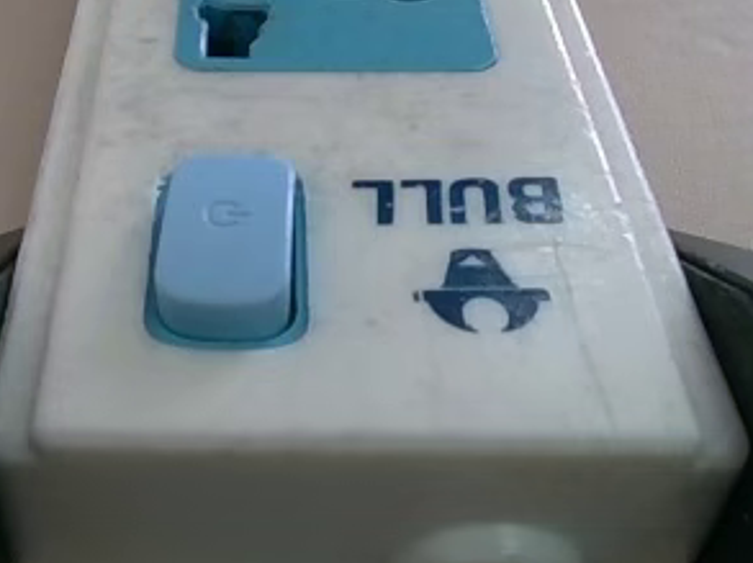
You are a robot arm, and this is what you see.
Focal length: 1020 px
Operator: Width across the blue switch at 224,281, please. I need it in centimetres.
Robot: 1.1 cm
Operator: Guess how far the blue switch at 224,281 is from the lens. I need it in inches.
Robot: 3.0 in
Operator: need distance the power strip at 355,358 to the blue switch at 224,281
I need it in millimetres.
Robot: 11 mm
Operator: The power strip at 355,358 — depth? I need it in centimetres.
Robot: 7.6 cm
